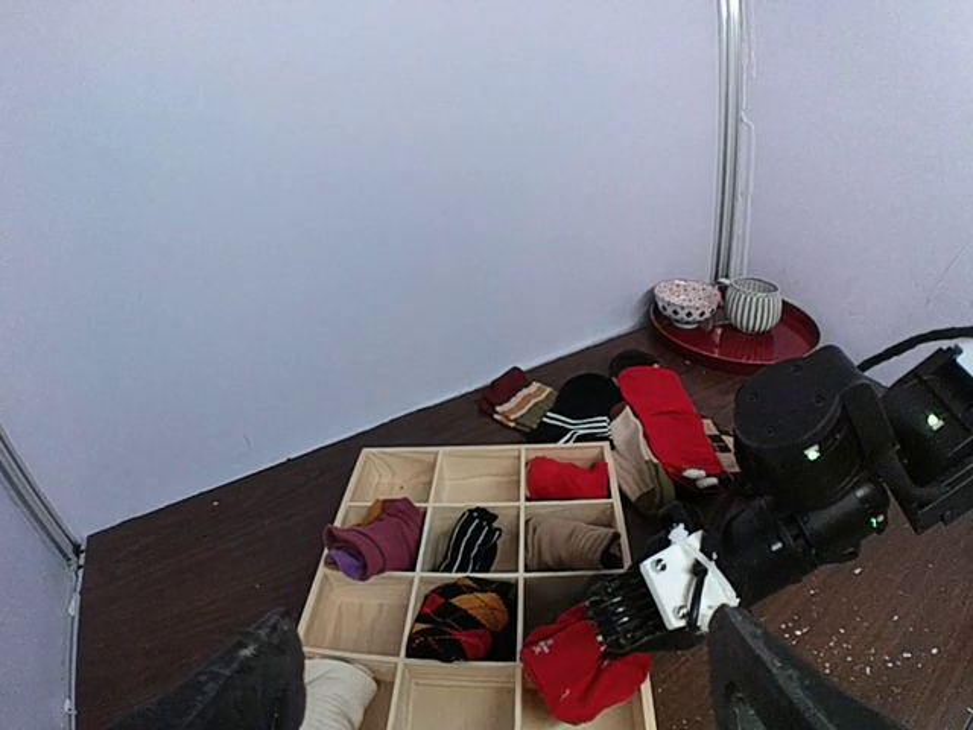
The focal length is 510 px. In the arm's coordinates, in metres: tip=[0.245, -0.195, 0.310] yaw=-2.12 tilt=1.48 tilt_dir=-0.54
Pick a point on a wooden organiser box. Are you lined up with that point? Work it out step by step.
Wooden organiser box: at (353, 622)
Going straight down, the gripper lands: below the image
Error right in the image ~ -0.157 m
Error up in the image ~ 0.189 m
Image right, in the arm's axes = (cos(yaw), sin(yaw)) = (cos(-2.12), sin(-2.12)) = (-0.522, -0.853)
Image up, in the arm's axes = (-sin(yaw), cos(yaw)) = (0.853, -0.522)
Move = error right * image right + error up * image up = -0.157 * (-0.522, -0.853) + 0.189 * (0.853, -0.522) = (0.243, 0.035) m
Goal = tip + move = (0.245, -0.195) + (0.243, 0.035) = (0.488, -0.160) m
Length of the move = sqrt(0.243**2 + 0.035**2) = 0.246 m
Lined up (within 0.02 m)? 0.246 >= 0.02, so no
